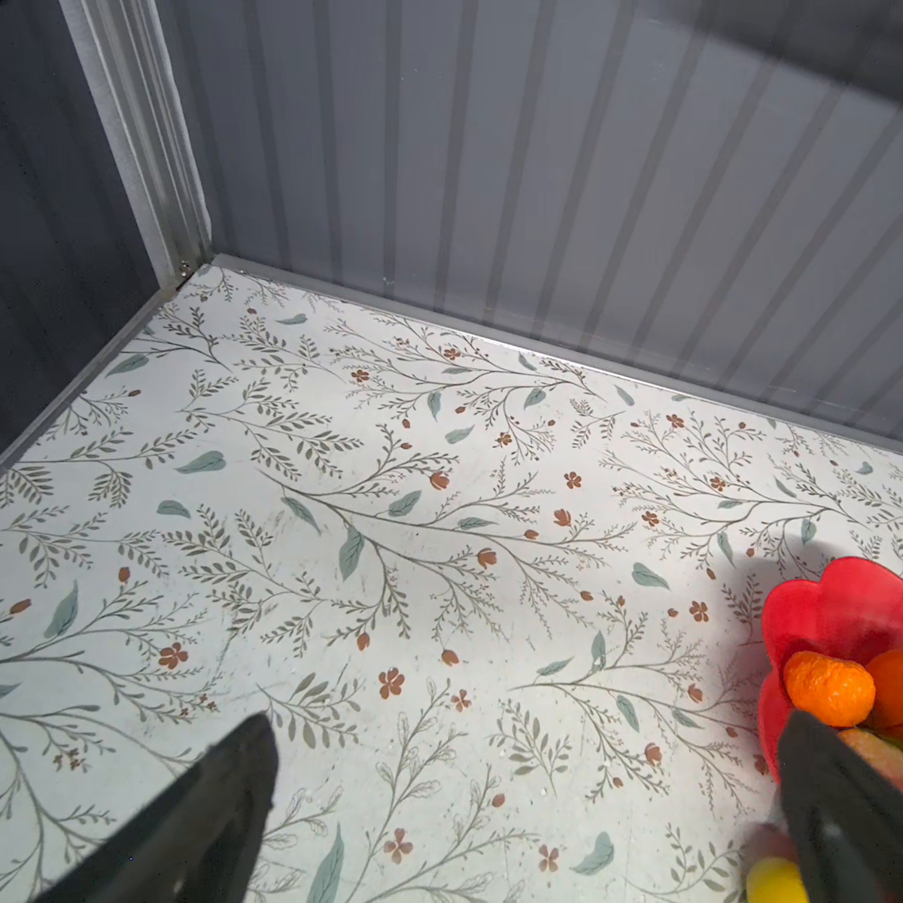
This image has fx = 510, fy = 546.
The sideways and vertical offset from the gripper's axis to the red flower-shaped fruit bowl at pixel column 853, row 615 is 26 cm right and 20 cm down.
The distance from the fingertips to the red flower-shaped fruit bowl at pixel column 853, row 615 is 41 cm.
